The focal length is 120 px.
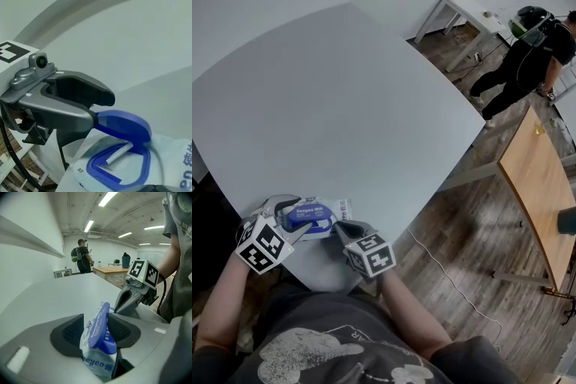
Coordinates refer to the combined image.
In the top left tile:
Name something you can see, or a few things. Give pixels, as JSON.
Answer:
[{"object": "lid", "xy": [123, 124]}]

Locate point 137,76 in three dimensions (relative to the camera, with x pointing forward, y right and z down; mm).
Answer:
(804, 270, -141)

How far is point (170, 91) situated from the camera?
36.3 centimetres

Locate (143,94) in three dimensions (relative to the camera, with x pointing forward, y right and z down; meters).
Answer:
(0.481, 0.193, -0.010)

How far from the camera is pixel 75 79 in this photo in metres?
0.207

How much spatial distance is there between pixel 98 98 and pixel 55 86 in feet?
0.232

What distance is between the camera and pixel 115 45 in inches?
31.61

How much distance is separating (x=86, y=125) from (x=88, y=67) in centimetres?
80.6

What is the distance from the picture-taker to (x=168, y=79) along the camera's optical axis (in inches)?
21.79

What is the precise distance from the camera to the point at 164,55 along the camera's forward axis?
0.705 m

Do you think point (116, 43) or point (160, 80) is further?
point (116, 43)

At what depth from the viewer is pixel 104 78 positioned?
0.884m

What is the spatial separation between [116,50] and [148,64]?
0.772ft

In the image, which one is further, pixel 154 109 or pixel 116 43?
pixel 116 43

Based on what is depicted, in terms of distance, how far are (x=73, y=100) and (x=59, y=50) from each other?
83.0 cm

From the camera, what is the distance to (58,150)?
96.9cm

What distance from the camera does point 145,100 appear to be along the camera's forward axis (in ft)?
1.303

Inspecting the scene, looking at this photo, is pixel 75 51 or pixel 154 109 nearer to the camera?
pixel 154 109
